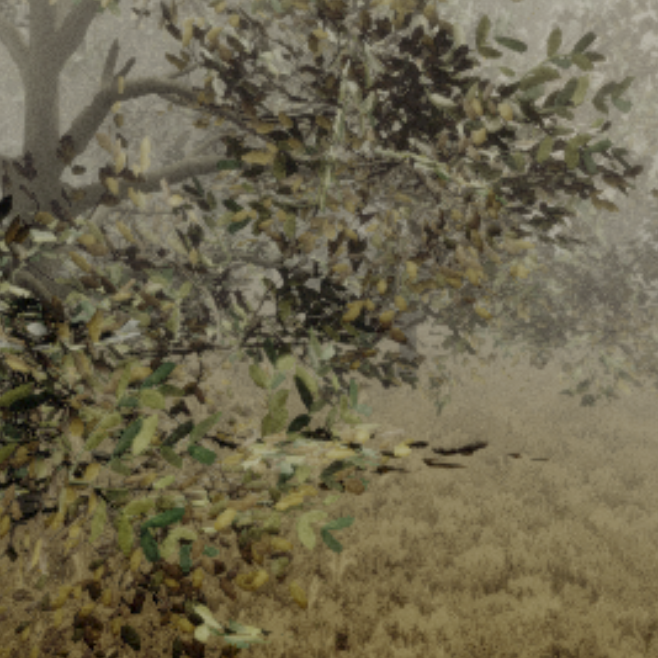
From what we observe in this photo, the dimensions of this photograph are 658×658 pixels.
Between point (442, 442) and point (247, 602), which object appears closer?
point (247, 602)

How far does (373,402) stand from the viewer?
50.4 feet

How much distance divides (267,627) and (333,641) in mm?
735

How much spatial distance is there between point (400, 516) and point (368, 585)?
3.65ft

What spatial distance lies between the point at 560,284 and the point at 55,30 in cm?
928

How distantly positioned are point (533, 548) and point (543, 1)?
49.7 ft

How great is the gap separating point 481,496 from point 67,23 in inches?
304

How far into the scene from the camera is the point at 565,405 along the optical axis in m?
15.4

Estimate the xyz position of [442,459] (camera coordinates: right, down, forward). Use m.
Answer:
(1.97, 2.21, 13.20)

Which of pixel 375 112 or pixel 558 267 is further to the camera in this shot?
pixel 558 267

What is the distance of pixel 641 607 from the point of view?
7846 millimetres

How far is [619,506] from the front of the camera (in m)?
10.6

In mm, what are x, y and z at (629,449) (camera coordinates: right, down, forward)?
(4766, 1899, 12032)

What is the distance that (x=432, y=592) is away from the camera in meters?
8.73

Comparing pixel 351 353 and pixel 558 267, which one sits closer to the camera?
pixel 351 353

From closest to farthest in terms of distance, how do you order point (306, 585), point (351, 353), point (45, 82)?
1. point (351, 353)
2. point (306, 585)
3. point (45, 82)

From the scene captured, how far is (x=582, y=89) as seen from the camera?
14.9 feet

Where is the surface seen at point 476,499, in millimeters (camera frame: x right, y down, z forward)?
(1958, 2206, 10098)

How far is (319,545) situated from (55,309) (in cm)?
455

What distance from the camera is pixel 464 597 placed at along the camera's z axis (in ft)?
25.2

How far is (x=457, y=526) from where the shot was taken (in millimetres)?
9719

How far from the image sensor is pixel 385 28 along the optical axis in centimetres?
445

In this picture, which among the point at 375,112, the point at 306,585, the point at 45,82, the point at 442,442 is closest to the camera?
the point at 375,112
